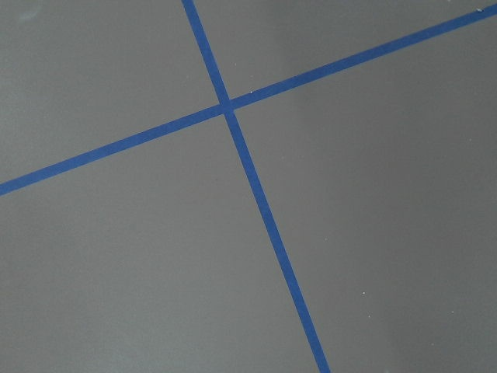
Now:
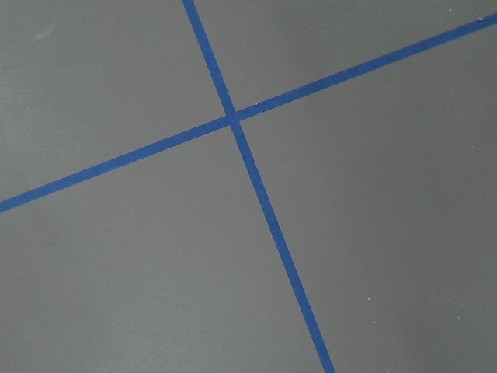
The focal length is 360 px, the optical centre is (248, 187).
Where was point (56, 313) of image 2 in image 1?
[41, 306]
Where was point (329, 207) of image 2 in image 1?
[324, 200]
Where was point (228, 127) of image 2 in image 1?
[222, 115]
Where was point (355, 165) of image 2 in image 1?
[351, 157]
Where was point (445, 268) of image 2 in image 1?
[440, 262]
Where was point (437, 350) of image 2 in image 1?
[431, 344]
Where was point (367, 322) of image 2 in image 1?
[361, 317]
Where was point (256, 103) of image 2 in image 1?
[251, 91]
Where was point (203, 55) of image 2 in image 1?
[197, 40]
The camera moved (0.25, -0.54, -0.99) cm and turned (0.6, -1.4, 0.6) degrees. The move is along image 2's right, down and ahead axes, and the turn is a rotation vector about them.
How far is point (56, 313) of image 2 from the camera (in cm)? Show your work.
Match in image 1: (41, 306)
Lens distortion: small
With the camera's turn undone = (41, 306) rotated by (-0.6, 1.4, -0.6) degrees = (53, 311)
Shift in x = 53 - 56 = -3 px, too small to triangulate
Depth ≈ 36.1 cm
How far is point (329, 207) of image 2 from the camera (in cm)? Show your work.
Match in image 1: (324, 200)
Lens distortion: small
With the camera's turn undone = (324, 200) rotated by (-0.6, 1.4, -0.6) degrees = (333, 203)
Shift in x = 333 - 329 = 4 px, too small to triangulate
Depth ≈ 36.1 cm
